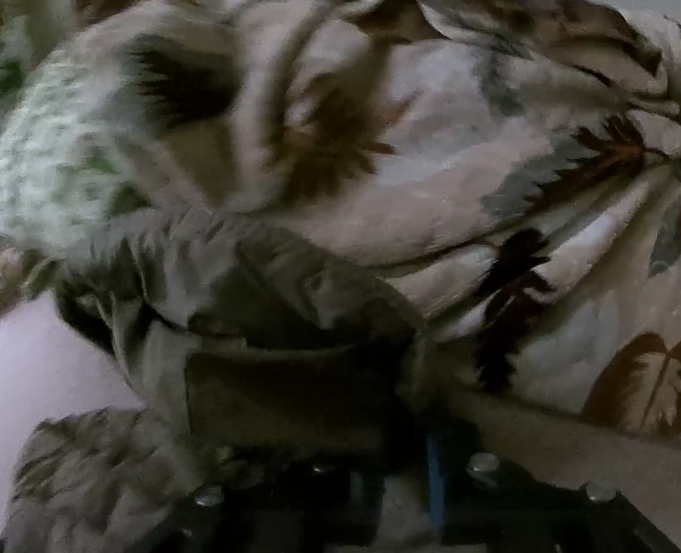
The surface at x=640, y=493 has a depth from the camera of 20.9 cm.
The estimated depth of the surface at x=142, y=119 from the camera is 24.1 cm.
Of the two, the surface at x=497, y=396 and the surface at x=500, y=492, the farther is the surface at x=497, y=396.
Measured in 3D, the distance from the surface at x=640, y=493 to the surface at x=236, y=142 is 45.4 cm.
